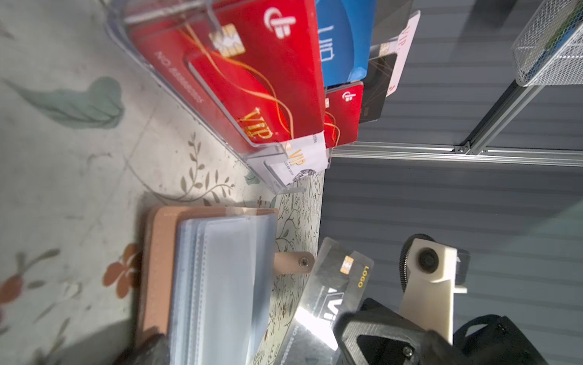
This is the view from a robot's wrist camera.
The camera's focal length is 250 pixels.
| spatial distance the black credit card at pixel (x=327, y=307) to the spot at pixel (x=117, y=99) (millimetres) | 192 |
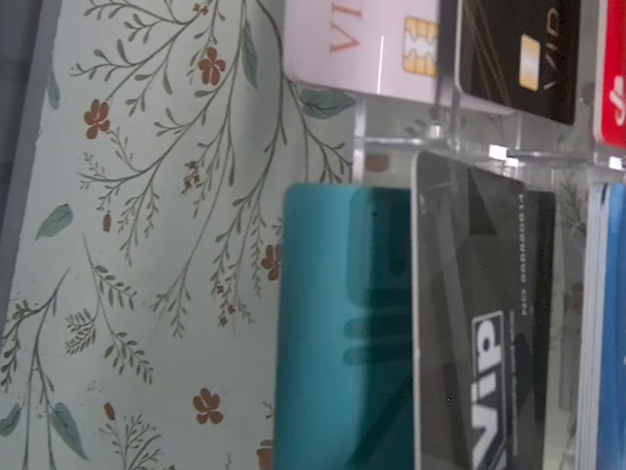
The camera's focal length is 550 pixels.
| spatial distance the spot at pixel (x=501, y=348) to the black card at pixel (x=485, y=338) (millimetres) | 8 |
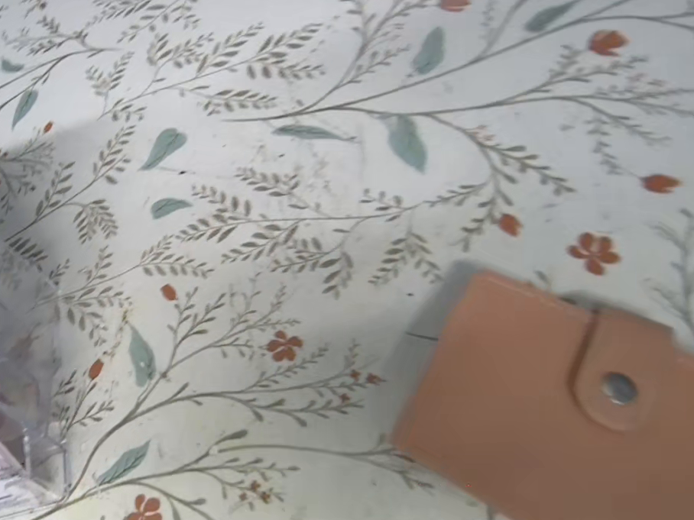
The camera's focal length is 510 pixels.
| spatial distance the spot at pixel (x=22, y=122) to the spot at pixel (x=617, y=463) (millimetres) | 346 |
